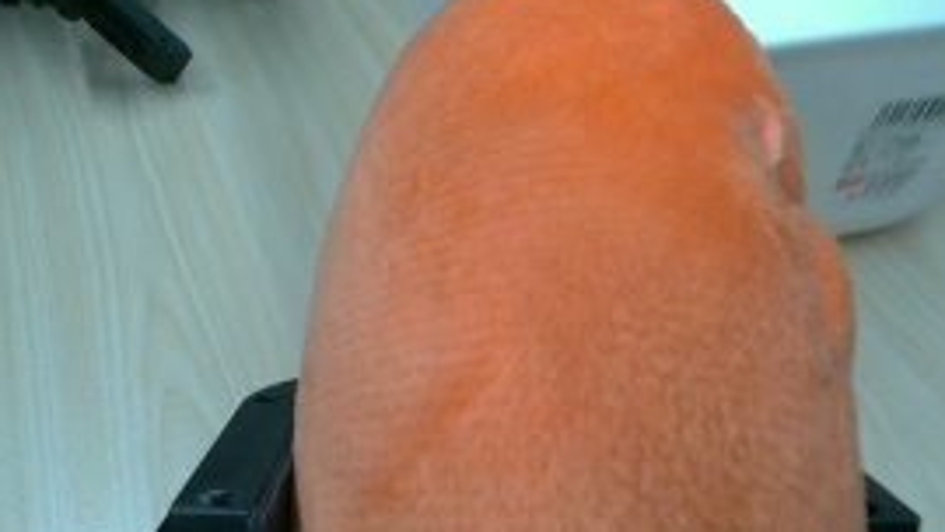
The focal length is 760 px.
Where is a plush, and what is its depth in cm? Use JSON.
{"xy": [575, 414], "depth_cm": 6.2}
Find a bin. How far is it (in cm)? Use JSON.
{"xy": [897, 99], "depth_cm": 20.7}
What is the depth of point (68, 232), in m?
0.285
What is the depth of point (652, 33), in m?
0.076
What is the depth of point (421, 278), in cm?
7.0
